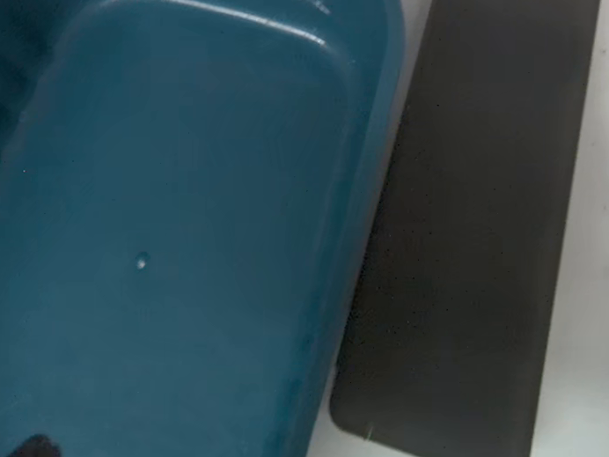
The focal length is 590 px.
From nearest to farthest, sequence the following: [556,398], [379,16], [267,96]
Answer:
1. [379,16]
2. [556,398]
3. [267,96]

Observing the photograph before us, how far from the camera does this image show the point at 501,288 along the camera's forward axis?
21.6 cm

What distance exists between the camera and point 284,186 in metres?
0.247

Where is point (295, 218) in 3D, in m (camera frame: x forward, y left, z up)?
(0.244, 0.003, 0.005)

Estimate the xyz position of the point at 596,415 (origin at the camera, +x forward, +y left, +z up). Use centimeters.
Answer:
(22.6, -10.9, -6.3)

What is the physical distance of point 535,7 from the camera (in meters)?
0.233

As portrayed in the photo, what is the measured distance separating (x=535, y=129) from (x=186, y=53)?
0.499 ft

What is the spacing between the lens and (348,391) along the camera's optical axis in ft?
0.690

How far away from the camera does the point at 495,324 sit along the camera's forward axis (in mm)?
214

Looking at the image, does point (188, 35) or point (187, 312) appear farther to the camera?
point (188, 35)

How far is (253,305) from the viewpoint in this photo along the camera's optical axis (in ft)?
0.781

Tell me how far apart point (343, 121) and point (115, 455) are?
0.473ft

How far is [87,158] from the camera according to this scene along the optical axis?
0.253 meters

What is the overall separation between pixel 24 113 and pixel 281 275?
12.7 cm

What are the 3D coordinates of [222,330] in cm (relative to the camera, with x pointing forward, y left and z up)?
(23.7, 3.0, -3.4)

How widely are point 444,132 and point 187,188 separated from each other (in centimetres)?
10.7

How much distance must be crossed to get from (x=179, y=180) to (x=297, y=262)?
5.8 cm

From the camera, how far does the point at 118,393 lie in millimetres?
234

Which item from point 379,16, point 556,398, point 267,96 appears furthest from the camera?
point 267,96

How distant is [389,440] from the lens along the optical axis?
20.8 cm

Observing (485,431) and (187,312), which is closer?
(485,431)

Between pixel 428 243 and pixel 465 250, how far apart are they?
0.014 m
